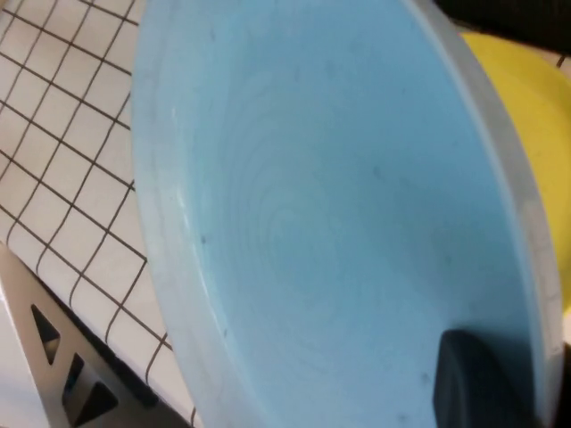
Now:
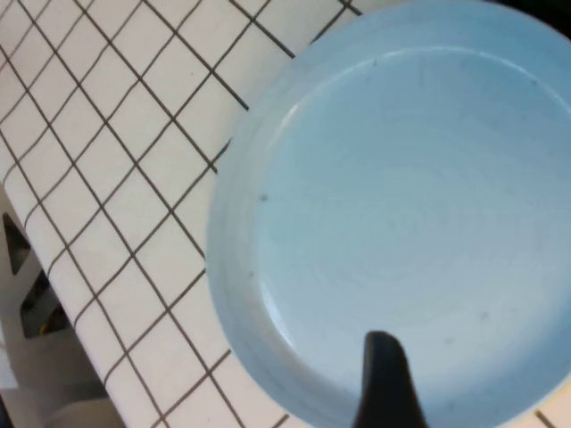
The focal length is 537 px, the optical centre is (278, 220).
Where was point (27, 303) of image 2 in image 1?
[67, 386]
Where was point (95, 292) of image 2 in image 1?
[163, 337]
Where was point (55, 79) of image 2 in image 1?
[75, 162]
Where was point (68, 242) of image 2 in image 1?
[122, 301]
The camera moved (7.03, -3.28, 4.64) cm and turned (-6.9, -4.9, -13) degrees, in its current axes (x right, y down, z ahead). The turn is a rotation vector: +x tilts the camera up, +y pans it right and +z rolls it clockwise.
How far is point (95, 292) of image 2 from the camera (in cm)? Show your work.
Match in image 1: (163, 337)
Lens distortion: small
Without the rotation = (163, 337) rotated by (6.9, 4.9, 13) degrees = (196, 247)
Disparity in x = 196 - 95 = 101 px
Pixels from centre = 196 - 278 = -82 px
Depth = (focal length × move right - pixels from centre × move ahead) / disparity = (537 × 7.03 - (-82) × 4.64) / 101 = (3775.11 - (-380.48)) / 101 = 4155.59 / 101 = 41.1 cm
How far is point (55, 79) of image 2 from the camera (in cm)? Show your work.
Match in image 1: (75, 162)
Lens distortion: small
Without the rotation = (75, 162) rotated by (6.9, 4.9, 13) degrees = (147, 59)
Disparity in x = 147 - 55 = 92 px
Pixels from centre = 147 - 278 = -131 px
Depth = (focal length × move right - pixels from centre × move ahead) / disparity = (537 × 7.03 - (-131) × 4.64) / 92 = (3775.11 - (-607.84)) / 92 = 4382.95 / 92 = 47.6 cm
